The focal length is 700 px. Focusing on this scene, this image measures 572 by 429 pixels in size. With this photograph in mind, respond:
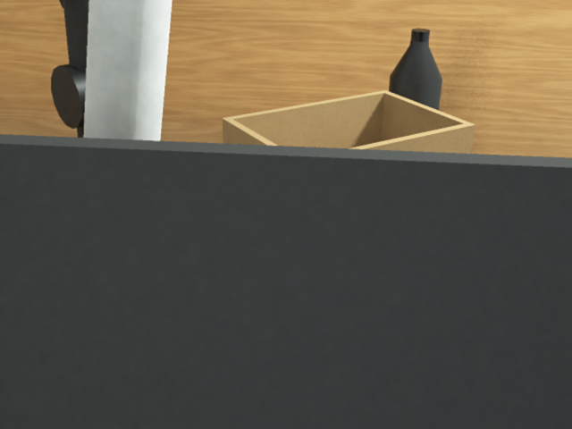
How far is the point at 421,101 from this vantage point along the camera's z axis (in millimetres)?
1150

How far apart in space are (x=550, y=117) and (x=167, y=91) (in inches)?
33.56

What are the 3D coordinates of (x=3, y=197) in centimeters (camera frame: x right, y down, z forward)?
(-21.9, -1.3, 54.1)

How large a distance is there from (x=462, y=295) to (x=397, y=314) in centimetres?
5.3

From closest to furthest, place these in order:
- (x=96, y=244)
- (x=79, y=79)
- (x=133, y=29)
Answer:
1. (x=96, y=244)
2. (x=133, y=29)
3. (x=79, y=79)

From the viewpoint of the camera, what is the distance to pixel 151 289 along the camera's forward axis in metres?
0.568

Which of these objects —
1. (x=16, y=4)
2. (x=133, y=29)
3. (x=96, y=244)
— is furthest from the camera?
(x=16, y=4)

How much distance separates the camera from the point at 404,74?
114.6 centimetres

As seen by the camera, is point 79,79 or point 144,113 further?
point 79,79

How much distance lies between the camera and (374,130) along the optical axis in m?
1.149

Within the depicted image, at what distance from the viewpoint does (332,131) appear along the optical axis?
1.103m

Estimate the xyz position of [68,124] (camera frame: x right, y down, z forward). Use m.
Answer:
(-0.377, -0.155, 1.208)

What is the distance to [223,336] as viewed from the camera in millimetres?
583

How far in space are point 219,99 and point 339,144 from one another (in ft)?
1.746

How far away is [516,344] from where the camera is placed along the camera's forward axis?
56.6 centimetres

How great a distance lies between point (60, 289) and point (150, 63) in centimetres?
22.7

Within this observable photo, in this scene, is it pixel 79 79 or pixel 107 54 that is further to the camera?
pixel 79 79

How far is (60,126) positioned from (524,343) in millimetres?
1323

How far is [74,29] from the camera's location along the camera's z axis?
113.4cm

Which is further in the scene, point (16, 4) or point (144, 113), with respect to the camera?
point (16, 4)

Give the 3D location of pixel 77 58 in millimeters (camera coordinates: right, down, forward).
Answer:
(-346, -258, 1156)

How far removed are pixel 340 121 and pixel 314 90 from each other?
465 mm

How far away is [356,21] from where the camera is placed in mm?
1479
